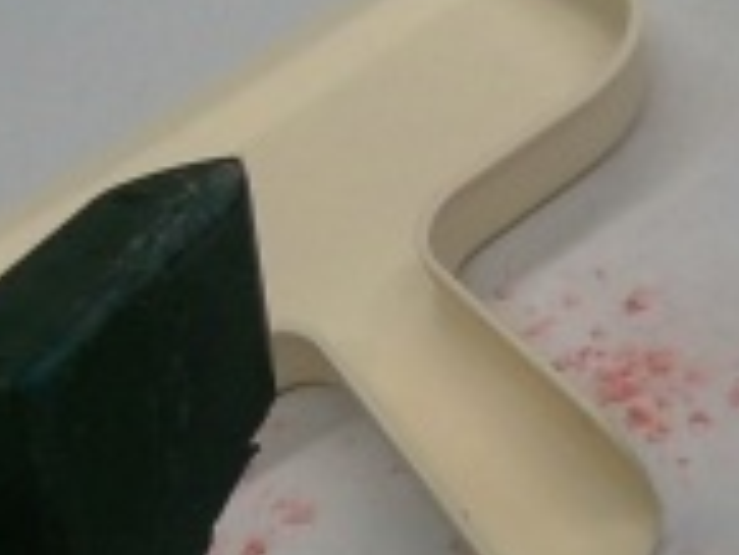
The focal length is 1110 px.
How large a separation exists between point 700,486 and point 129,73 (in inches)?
7.86

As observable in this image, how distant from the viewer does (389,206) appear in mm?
240

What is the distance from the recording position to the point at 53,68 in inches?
12.82

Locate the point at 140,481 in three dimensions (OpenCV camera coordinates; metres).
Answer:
(-0.016, 0.015, 0.085)

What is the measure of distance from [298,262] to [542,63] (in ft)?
0.238

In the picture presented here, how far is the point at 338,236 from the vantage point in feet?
0.786

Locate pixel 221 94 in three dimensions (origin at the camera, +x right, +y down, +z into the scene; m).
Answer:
(-0.035, -0.045, 0.289)

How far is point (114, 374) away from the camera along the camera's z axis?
82 millimetres

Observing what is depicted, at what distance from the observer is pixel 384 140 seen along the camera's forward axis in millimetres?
255

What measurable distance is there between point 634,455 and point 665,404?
1.1cm

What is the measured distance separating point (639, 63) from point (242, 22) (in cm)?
12.1

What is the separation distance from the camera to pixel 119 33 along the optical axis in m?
0.326

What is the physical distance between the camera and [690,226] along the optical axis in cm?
20.5

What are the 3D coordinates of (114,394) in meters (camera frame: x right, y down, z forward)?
(-0.017, 0.008, 0.082)

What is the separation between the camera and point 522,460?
0.607 ft

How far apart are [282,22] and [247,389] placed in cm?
21.3

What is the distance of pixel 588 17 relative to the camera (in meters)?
0.252
